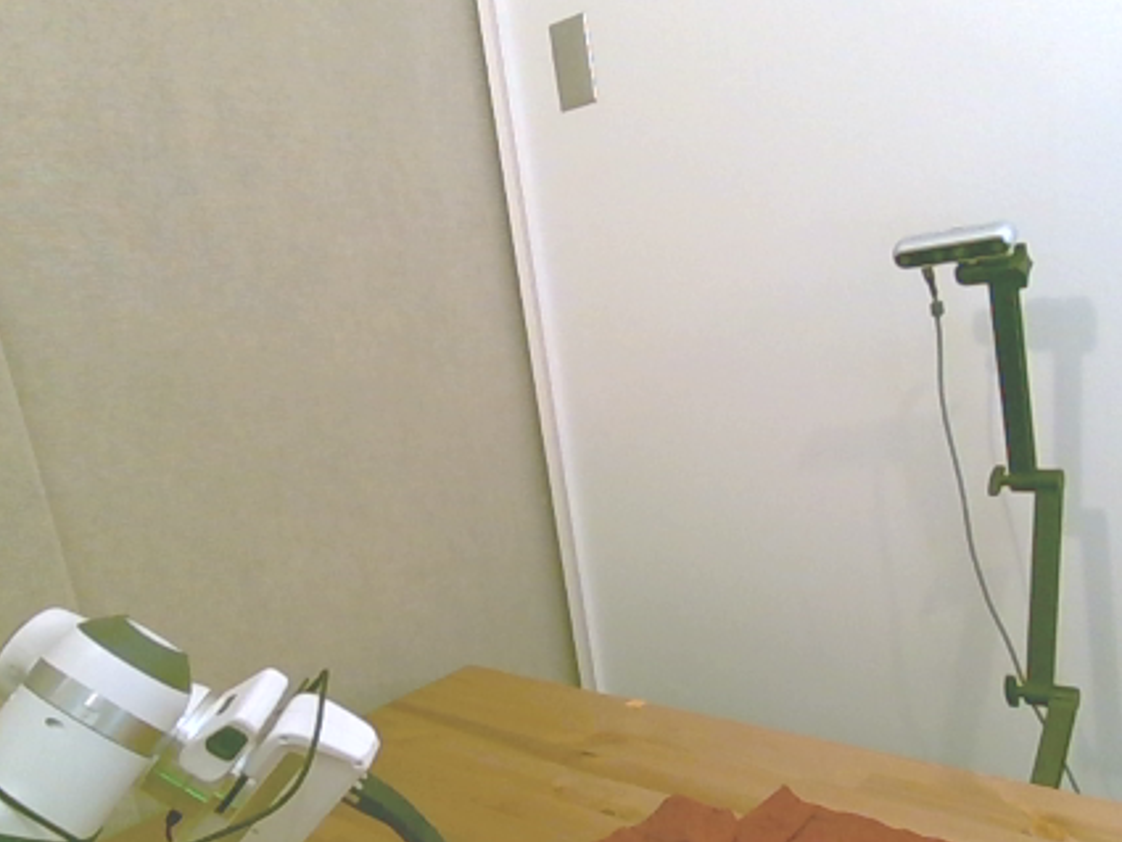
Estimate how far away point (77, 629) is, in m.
0.671
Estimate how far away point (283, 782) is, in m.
0.774
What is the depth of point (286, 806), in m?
0.786
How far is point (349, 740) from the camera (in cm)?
75.8
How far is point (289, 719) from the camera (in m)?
0.747
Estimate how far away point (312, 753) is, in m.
0.757
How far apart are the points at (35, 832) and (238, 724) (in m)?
0.142
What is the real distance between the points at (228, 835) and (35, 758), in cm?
20.6
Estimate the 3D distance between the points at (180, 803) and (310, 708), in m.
0.118
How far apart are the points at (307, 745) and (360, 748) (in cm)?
3.7
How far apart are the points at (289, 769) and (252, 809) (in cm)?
5.6
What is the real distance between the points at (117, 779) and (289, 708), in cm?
12.6
